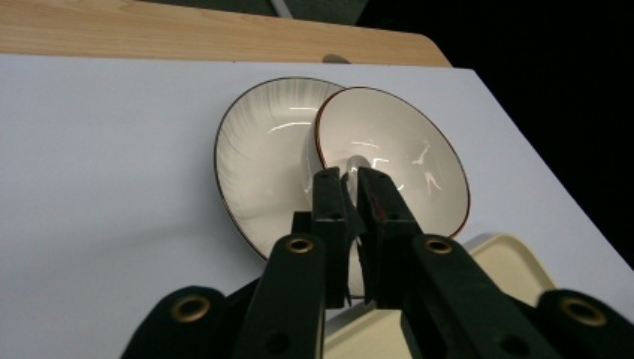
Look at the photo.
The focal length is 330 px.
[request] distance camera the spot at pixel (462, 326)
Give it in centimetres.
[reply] 4.9
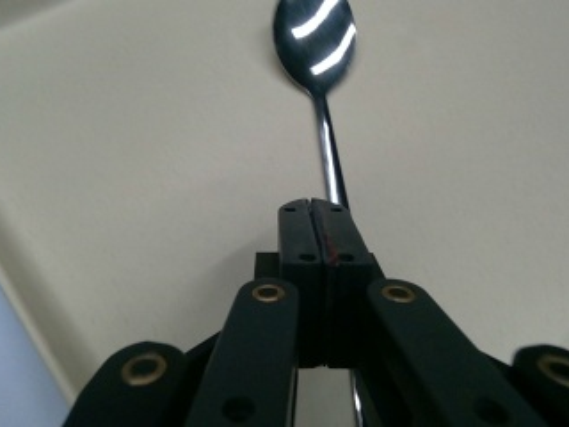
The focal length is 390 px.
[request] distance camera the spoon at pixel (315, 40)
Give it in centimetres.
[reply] 16.5
